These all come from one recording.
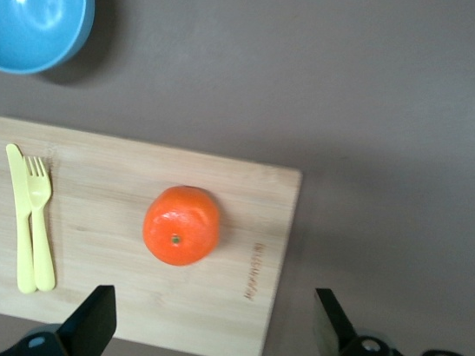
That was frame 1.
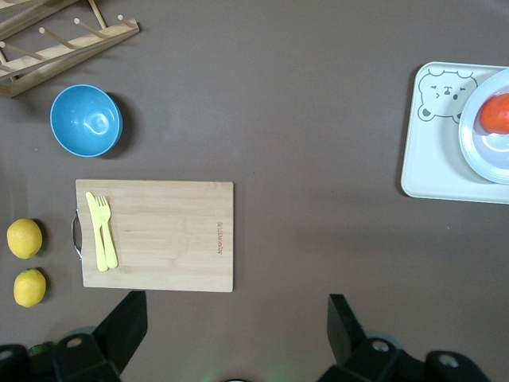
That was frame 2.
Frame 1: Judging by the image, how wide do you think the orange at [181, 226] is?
7.2 centimetres.

